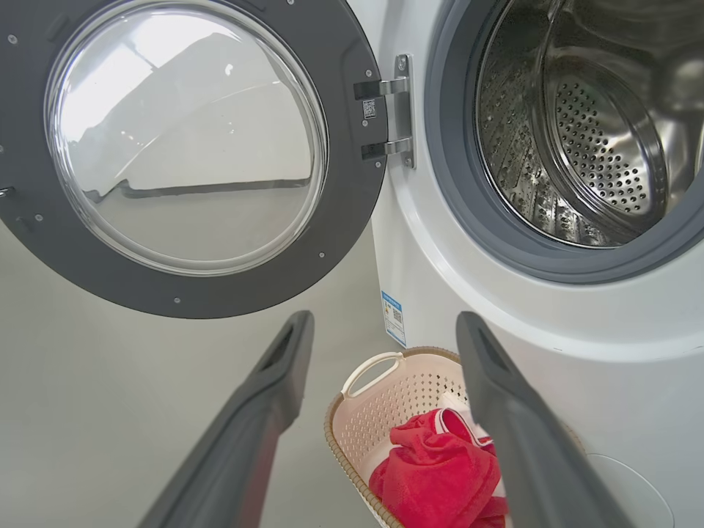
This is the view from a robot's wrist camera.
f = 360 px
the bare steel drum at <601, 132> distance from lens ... 53.5cm
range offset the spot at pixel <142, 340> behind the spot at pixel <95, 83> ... 51.9cm
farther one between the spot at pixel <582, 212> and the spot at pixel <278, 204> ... the spot at pixel <582, 212>
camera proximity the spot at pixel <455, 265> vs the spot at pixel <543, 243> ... the spot at pixel <543, 243>
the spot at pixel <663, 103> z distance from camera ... 44.9cm
